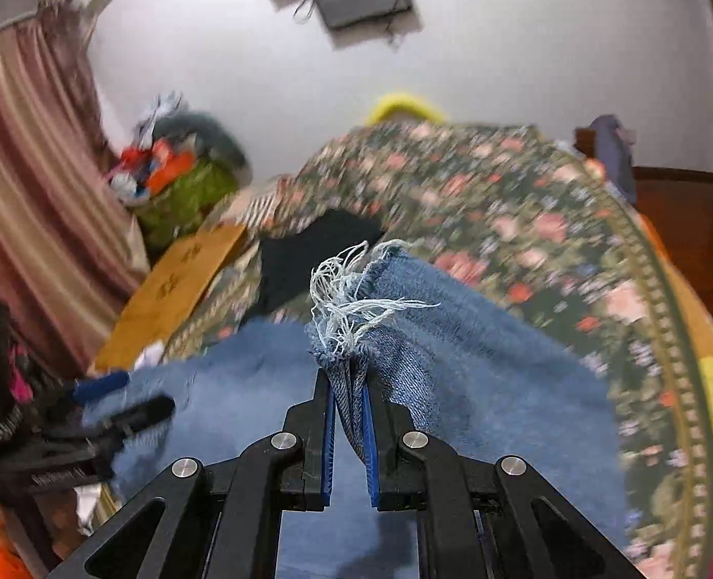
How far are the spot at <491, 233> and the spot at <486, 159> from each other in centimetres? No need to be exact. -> 25
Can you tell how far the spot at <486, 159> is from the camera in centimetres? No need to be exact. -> 56
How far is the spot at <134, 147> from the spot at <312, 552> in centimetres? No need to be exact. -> 221
